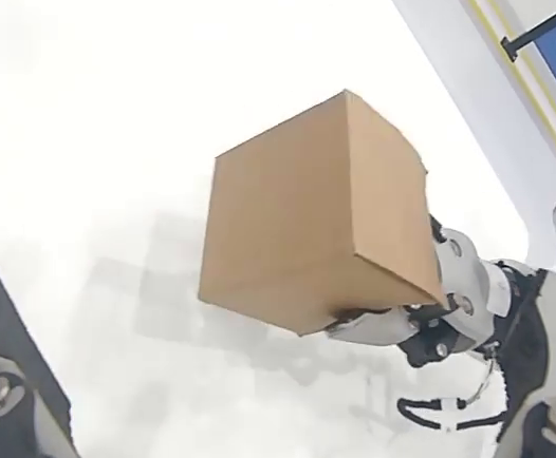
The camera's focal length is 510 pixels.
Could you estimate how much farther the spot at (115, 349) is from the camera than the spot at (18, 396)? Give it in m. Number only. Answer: 0.205
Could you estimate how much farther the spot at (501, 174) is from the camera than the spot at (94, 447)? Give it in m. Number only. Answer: 2.168
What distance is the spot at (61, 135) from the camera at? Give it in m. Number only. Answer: 0.300
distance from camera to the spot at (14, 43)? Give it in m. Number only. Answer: 0.299
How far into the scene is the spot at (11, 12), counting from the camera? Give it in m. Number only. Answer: 0.304
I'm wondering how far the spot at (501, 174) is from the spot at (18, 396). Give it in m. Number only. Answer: 2.614
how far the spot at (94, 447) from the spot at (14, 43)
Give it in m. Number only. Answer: 0.235
